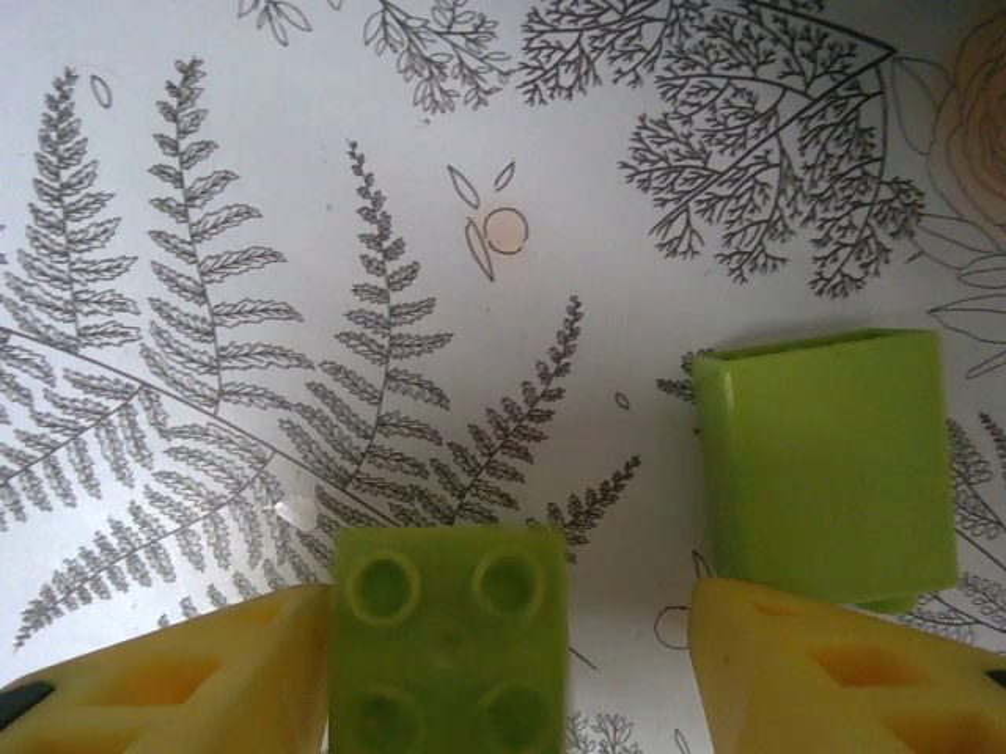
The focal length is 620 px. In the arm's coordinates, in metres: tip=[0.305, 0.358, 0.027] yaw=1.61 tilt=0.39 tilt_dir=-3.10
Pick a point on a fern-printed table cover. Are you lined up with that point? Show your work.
Fern-printed table cover: pixel (236, 236)
Where the gripper would land: (515, 610)
Offset right in the picture ≈ -0.044 m
Offset up in the picture ≈ 0.059 m
Picture right, in the arm's axes = (cos(yaw), sin(yaw)) = (cos(1.61), sin(1.61)) = (-0.039, 0.999)
Picture up, in the arm's axes = (-sin(yaw), cos(yaw)) = (-0.999, -0.039)
Move = offset right × picture right + offset up × picture up = -0.044 × (-0.039, 0.999) + 0.059 × (-0.999, -0.039) = (-0.057, -0.046) m
New position = tip + move = (0.305, 0.358) + (-0.057, -0.046) = (0.248, 0.312) m
Distance to move = √((-0.057)² + (-0.046)²) = 0.073 m
Lined up (within 0.02 m)? 0.073 ≥ 0.02, so no
